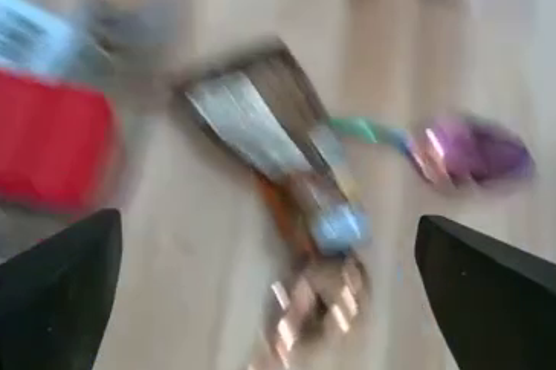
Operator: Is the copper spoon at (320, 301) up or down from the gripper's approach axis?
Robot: Down.
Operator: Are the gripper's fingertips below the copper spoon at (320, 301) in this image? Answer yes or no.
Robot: No.
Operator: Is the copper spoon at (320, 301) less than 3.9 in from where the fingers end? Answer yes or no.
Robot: No.
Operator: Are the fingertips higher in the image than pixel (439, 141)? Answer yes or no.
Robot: No.
